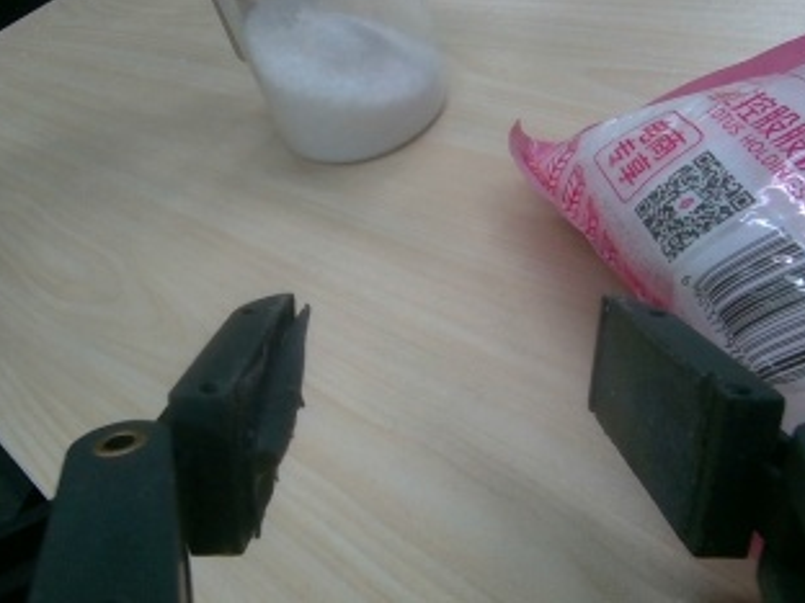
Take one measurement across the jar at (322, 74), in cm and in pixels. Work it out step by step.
Real size ≈ 8.0 cm
Opposite edges: (254, 74), (445, 74)
Size in the image = 445 - 254 = 191 px
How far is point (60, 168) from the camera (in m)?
0.311
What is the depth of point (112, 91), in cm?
35.9
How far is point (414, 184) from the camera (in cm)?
22.4
